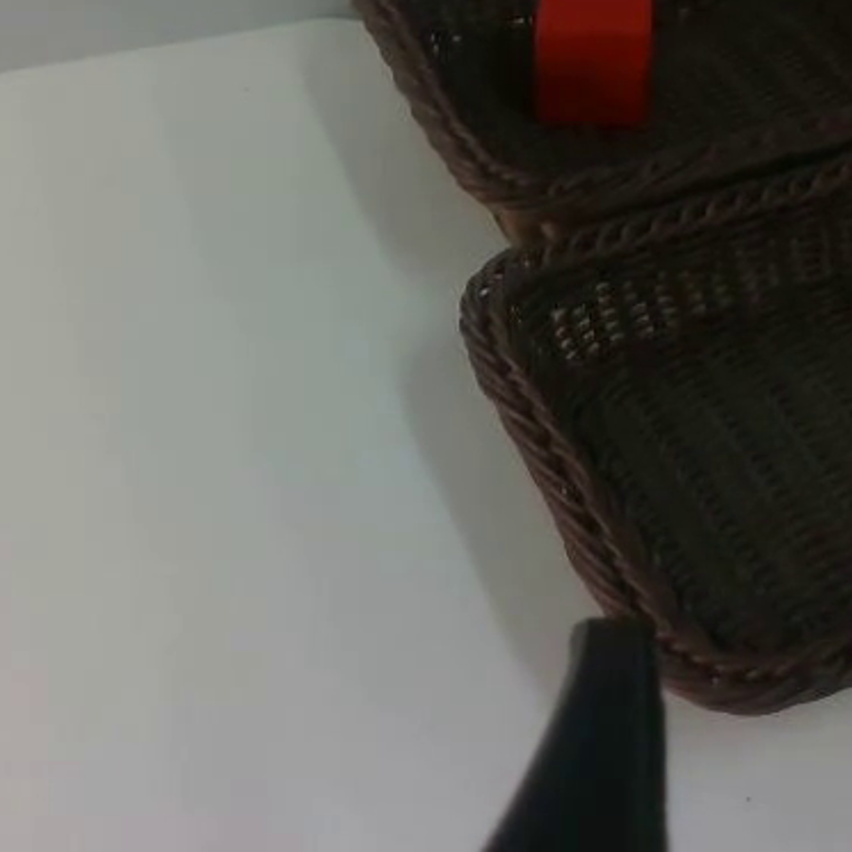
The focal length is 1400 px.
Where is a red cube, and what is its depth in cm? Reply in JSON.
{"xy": [597, 42], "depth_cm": 58.8}
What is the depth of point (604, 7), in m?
0.59
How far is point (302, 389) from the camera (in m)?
0.55
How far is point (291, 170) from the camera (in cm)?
62.8
